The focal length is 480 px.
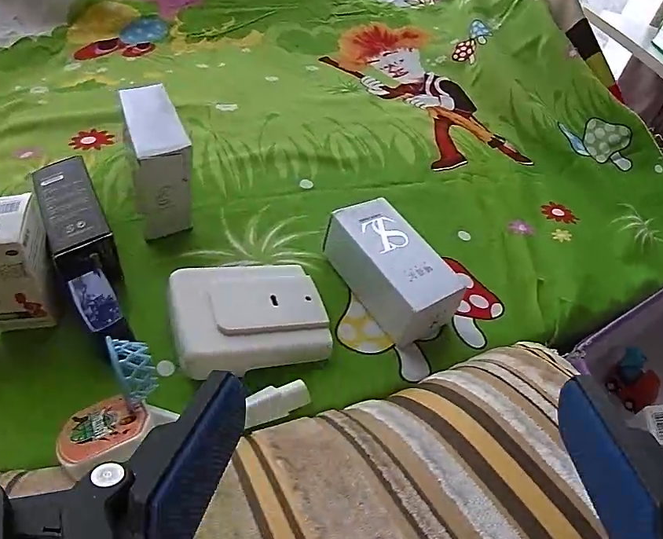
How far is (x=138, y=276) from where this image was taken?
285 mm

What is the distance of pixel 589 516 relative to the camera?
5.68 inches

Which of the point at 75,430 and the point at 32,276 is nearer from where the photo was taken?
the point at 75,430

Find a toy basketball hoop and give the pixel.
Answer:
(102, 425)

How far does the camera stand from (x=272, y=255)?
312 mm

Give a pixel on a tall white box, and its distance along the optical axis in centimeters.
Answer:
(155, 167), 26.5 centimeters

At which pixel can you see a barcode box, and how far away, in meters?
(6, 269), 0.207 meters

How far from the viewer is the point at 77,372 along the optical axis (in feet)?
0.774

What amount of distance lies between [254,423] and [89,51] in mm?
454

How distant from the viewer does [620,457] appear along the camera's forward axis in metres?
0.073

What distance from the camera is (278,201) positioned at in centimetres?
34.6

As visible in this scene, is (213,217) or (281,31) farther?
(281,31)

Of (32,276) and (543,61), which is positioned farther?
(543,61)

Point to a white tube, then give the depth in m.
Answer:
[278,397], 0.234 m

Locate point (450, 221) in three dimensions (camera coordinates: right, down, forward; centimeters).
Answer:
(9.0, -3.7, 36.0)

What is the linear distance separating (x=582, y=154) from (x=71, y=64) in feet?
1.784

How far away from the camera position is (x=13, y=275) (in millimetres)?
211

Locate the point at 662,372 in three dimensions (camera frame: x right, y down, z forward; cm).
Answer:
(34.0, 11.4, 41.2)

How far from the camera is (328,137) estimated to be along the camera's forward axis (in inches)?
16.10

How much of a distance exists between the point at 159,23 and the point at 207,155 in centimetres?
25.5

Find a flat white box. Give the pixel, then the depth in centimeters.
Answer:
(250, 319), 25.0 centimeters

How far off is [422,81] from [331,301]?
0.324 meters

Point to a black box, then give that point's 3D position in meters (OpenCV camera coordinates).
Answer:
[74, 214], at (-0.153, -0.030, 0.256)
